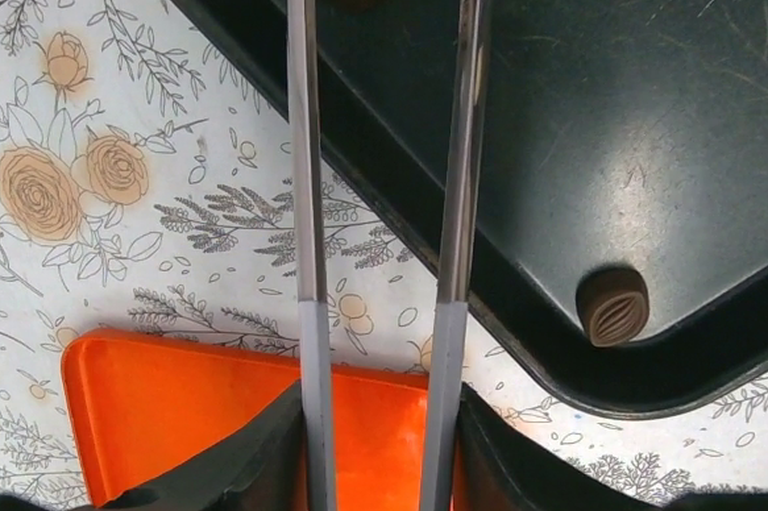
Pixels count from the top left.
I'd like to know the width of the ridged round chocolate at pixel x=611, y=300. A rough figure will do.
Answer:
0.02 meters
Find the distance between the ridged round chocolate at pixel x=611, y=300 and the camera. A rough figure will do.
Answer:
0.18 meters
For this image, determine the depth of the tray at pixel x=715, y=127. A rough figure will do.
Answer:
0.16 meters
